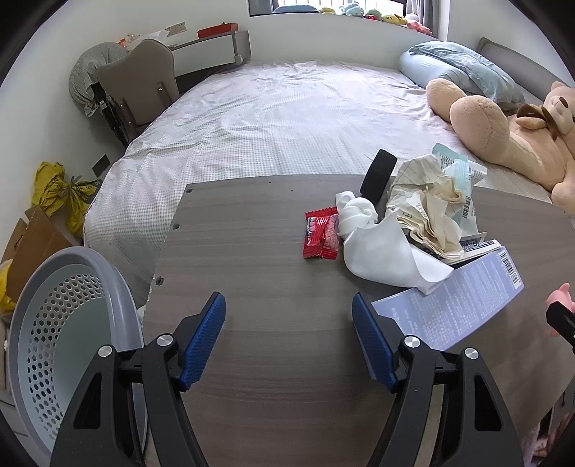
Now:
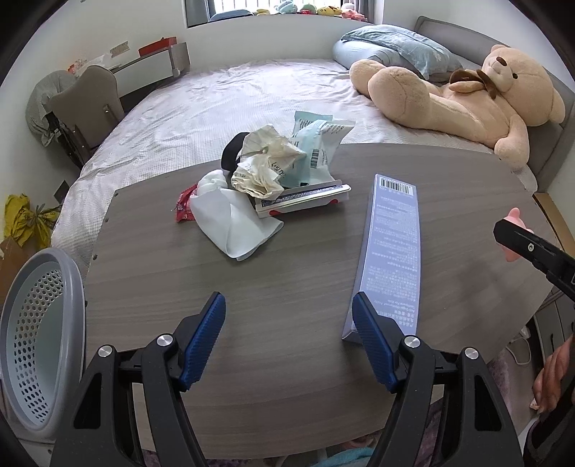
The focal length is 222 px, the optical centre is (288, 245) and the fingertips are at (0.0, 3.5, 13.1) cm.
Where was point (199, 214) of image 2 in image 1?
[366, 258]
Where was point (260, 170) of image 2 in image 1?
[438, 218]
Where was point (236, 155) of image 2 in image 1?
[387, 181]
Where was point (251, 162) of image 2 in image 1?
[420, 201]
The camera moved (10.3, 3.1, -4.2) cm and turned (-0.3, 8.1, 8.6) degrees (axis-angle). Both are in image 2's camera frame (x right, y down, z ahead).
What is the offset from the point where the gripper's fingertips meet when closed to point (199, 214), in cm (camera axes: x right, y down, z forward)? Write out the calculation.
Same point in image 1: (366, 258)
Lens distortion: small
Without the rotation = (366, 258) rotated by (0.3, -8.1, -8.6) degrees = (333, 247)
Shift in x = 333 - 199 = 134 px
Pixels from centre = 333 - 288 = 45 px
Depth = (focal length * move right - pixels from centre * move ahead) / shift = (222 * 10.3 - 45 * (-4.2)) / 134 = (2286.6 - (-189)) / 134 = 2475.6 / 134 = 18.5 cm
Right of the camera ~ -8.0 cm
Down from the camera ~ -2.7 cm
From the fingertips = (right, down, depth) - fingertips = (-8.0, -2.7, 18.5) - (0.0, 3.5, 13.1) = (-8.0, -6.2, 5.4) cm
Is that point where the fingertips would close? no
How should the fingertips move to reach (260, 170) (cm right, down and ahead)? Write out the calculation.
Same point in image 1: (438, 218)
Lens distortion: too large to triangulate
Depth ~ 17.9 cm
Right of the camera ~ -2.4 cm
Down from the camera ~ -6.3 cm
From the fingertips = (right, down, depth) - fingertips = (-2.4, -6.3, 17.9) - (0.0, 3.5, 13.1) = (-2.4, -9.8, 4.8) cm
Is that point where the fingertips would close? no
